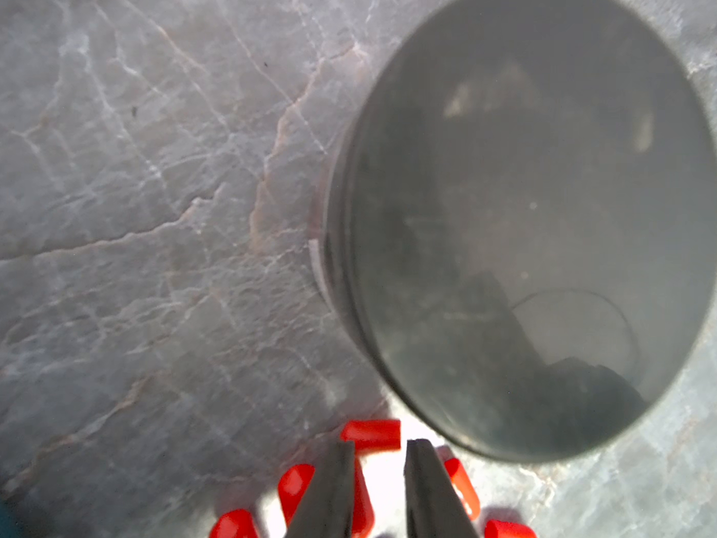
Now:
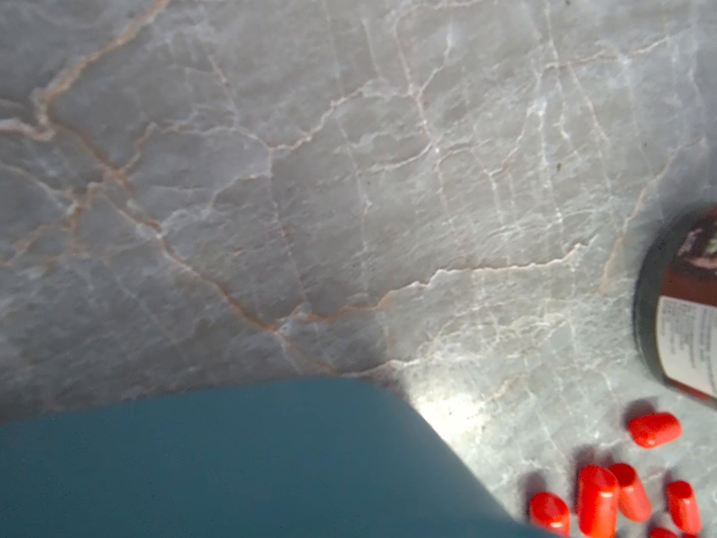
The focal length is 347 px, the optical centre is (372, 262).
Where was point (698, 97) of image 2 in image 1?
out of view
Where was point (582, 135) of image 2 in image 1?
[160, 68]
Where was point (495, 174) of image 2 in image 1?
[33, 134]
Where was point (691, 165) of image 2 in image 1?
[347, 79]
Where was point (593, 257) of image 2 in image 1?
[227, 211]
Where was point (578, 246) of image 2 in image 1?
[197, 202]
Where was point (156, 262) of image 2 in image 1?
out of view
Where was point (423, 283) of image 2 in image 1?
out of view
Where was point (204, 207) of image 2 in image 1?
out of view
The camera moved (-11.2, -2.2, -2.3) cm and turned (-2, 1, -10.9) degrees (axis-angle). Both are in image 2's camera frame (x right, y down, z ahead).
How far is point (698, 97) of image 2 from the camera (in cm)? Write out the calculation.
Same point in image 1: out of view, so can't triangulate
Depth ~ 12.0 cm
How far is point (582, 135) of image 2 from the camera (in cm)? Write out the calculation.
Same point in image 1: (160, 68)
Lens distortion: small, but non-square pixels can throw off triangulation
Depth ~ 10.9 cm
